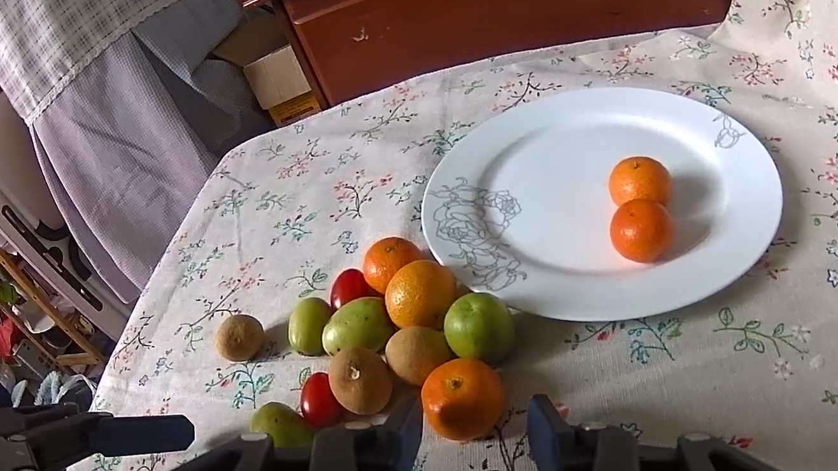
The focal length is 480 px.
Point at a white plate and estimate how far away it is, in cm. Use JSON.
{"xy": [518, 209], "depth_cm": 26.5}
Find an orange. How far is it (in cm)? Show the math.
Location: (462, 395)
Endpoints: (454, 360), (472, 440)
Size in pixels = √((472 − 454)² + (440 − 360)²) = 82 px
True size ≈ 3.2 cm
Depth = focal length × true size ÷ size in pixels = 480 × 3.2 ÷ 82 = 18.7 cm
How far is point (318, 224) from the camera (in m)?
0.32
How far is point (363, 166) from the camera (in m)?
0.36
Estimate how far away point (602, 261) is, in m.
0.22
